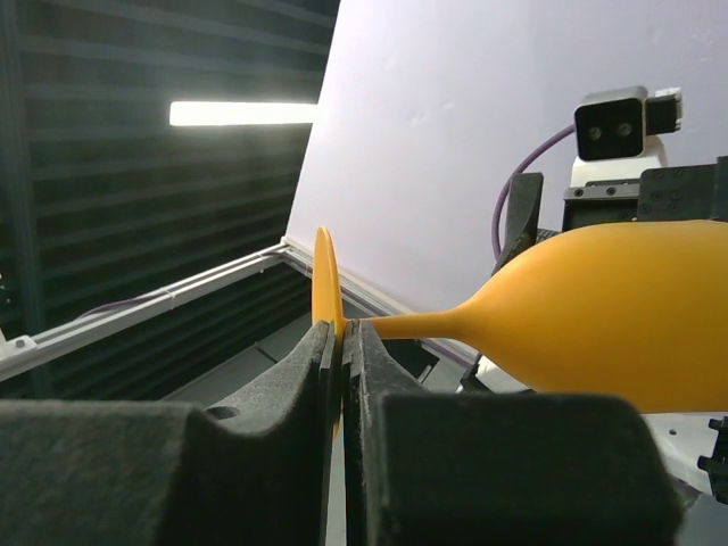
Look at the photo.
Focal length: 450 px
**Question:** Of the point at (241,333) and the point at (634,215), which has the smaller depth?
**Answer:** The point at (634,215).

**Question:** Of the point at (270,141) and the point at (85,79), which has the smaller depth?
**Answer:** The point at (85,79).

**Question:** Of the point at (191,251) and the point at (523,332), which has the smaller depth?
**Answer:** The point at (523,332).

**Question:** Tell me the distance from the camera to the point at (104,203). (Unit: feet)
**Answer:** ~6.4 feet.

